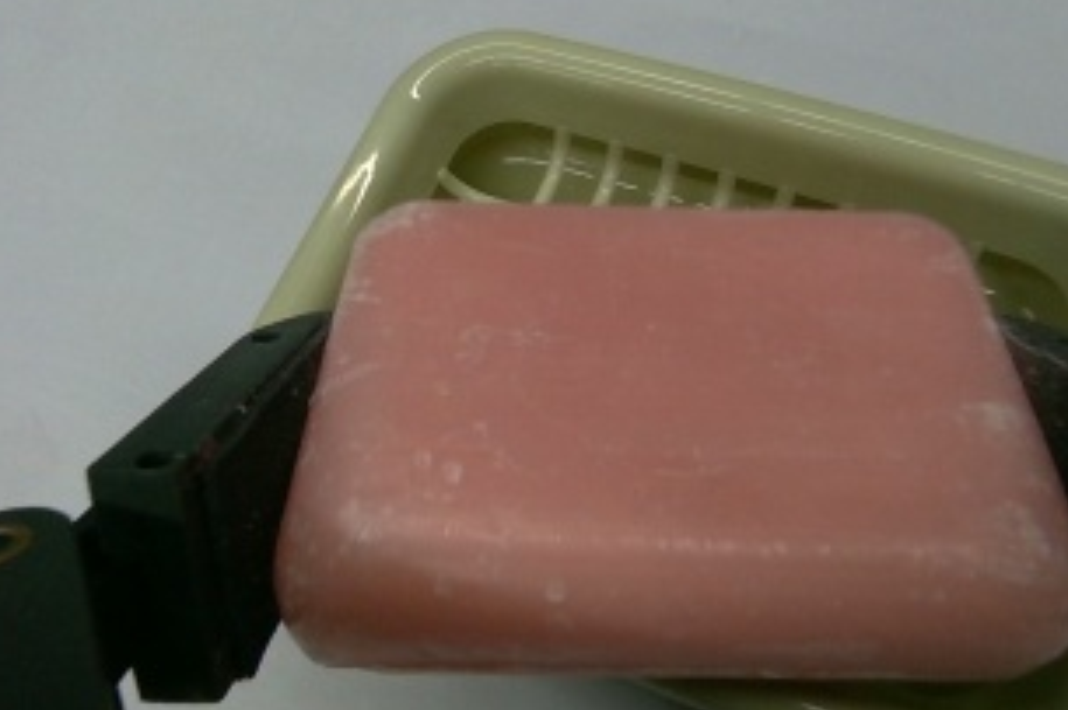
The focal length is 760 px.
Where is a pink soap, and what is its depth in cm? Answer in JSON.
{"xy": [677, 459], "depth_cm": 6.8}
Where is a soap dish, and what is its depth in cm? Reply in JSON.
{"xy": [523, 120], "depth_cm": 13.2}
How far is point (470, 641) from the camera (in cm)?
6.4
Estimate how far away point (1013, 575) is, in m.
0.06
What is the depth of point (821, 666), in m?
0.07
